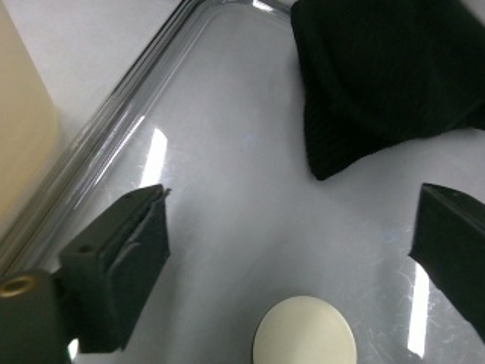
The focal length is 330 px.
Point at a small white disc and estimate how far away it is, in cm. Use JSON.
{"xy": [305, 334], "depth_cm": 10.9}
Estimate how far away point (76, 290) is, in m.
0.06
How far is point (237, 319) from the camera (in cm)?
11.0
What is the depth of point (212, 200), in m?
0.12
